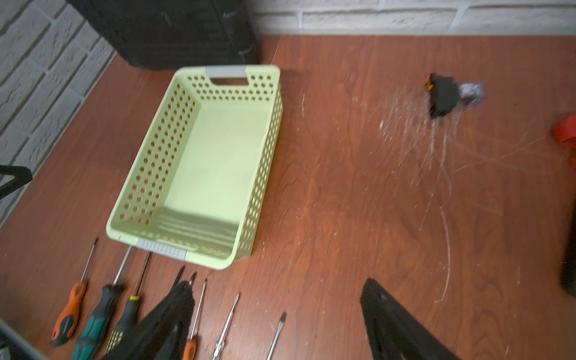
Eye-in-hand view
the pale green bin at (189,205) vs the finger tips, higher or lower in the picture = higher
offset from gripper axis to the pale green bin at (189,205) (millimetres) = left 172 and down 120
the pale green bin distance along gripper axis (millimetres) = 248
